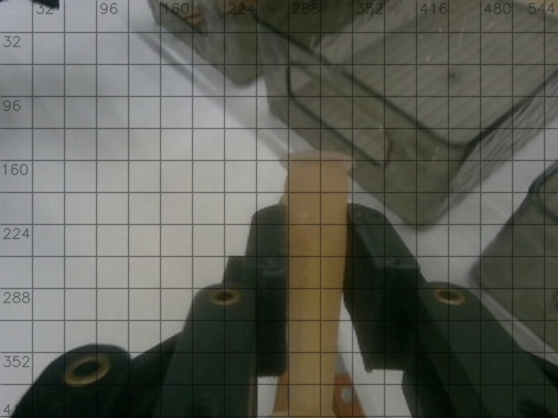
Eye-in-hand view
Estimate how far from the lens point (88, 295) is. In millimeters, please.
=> 220 millimeters
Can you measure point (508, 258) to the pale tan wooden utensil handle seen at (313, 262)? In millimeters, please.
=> 134 millimeters
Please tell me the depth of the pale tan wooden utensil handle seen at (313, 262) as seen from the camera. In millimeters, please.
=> 81 millimeters
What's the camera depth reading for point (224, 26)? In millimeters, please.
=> 267 millimeters
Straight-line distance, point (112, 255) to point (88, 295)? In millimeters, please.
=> 27 millimeters
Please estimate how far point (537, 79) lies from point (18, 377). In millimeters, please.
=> 394 millimeters
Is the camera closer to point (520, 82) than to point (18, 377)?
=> No
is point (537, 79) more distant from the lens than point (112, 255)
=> Yes
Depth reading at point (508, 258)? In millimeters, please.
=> 172 millimeters
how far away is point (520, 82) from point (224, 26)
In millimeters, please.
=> 227 millimeters
